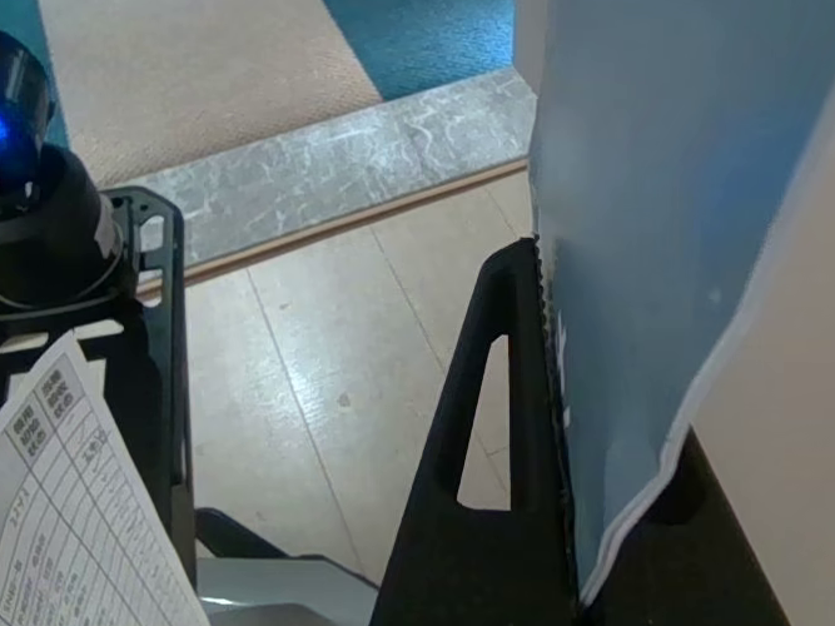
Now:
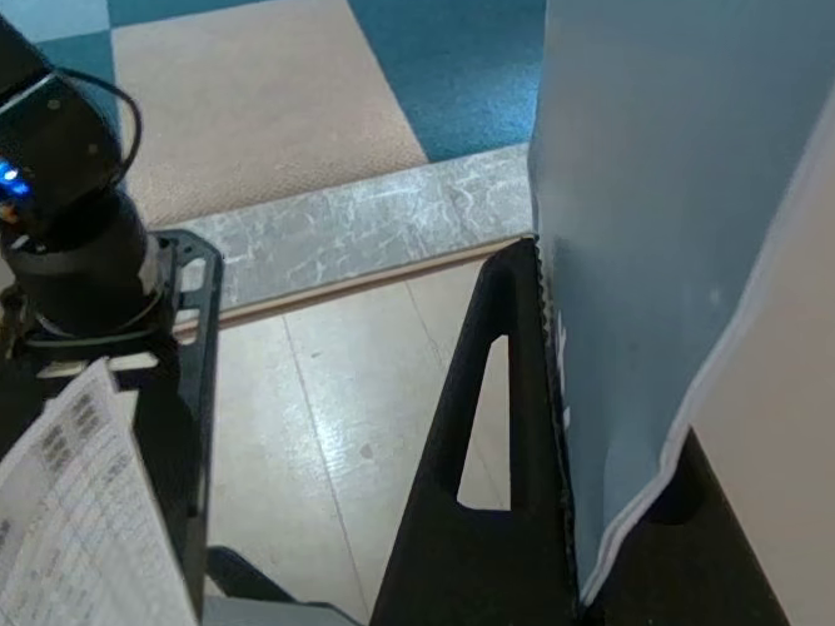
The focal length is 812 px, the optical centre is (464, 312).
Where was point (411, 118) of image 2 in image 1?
[361, 55]
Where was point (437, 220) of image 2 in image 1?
[396, 160]
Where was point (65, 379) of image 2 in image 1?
[30, 355]
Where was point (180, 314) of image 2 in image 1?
[142, 276]
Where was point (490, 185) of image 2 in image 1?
[447, 121]
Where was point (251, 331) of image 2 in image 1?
[215, 286]
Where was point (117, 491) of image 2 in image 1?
[99, 468]
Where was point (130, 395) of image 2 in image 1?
[99, 364]
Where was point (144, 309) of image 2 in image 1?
[104, 274]
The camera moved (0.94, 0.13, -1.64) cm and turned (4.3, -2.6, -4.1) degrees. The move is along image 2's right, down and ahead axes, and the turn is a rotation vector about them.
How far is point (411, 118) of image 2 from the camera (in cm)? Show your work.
In image 1: (361, 55)
Lens distortion: small
With the camera's turn undone = (361, 55) rotated by (-4.3, 2.6, 4.1) degrees = (416, 116)
Disparity in x = 416 - 411 = 5 px, too small to triangulate
Estimated depth ≈ 159.4 cm
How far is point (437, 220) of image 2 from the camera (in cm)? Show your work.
In image 1: (396, 160)
Lens distortion: small
With the camera's turn undone = (396, 160) rotated by (-4.3, 2.6, 4.1) degrees = (442, 219)
Disparity in x = 442 - 437 = 5 px, too small to triangulate
Estimated depth ≈ 138.4 cm
